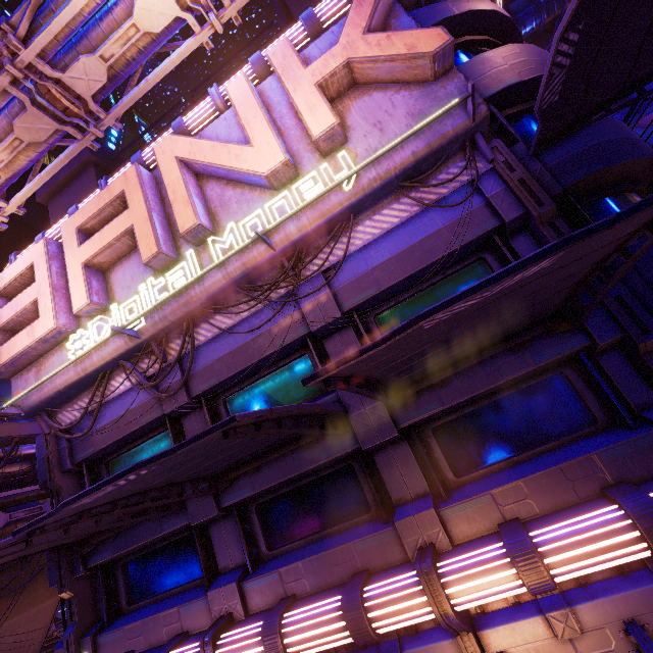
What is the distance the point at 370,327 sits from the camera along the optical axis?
834 cm

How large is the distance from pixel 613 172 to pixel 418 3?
24.6 ft

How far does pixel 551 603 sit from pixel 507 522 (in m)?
1.35

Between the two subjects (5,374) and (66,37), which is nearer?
(66,37)

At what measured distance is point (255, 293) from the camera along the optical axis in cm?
885

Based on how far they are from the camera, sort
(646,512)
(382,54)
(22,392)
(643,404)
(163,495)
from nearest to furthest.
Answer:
(646,512) → (643,404) → (382,54) → (163,495) → (22,392)

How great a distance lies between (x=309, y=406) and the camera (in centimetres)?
573

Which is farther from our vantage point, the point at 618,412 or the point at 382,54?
the point at 382,54

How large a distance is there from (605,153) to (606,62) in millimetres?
2139

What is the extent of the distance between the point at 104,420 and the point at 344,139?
35.4ft

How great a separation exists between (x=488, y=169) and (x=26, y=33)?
1217 centimetres

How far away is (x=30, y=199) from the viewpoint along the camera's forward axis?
5625cm

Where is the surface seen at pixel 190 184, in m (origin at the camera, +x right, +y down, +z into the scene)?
(-3.64, -3.81, 8.73)

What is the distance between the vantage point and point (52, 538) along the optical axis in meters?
7.31

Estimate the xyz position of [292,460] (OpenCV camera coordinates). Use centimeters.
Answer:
(-82, 322, 785)

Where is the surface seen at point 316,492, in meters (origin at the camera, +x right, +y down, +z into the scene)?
(-0.24, 4.16, 8.20)

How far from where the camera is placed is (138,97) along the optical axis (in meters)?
10.2

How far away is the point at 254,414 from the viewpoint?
4.11 meters

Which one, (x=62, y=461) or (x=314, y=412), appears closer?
(x=314, y=412)

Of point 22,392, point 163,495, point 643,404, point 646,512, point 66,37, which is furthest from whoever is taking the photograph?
point 22,392

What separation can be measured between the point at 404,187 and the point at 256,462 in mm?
7471

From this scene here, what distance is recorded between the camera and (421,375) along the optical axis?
22.4 feet

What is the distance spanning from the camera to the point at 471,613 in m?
5.57
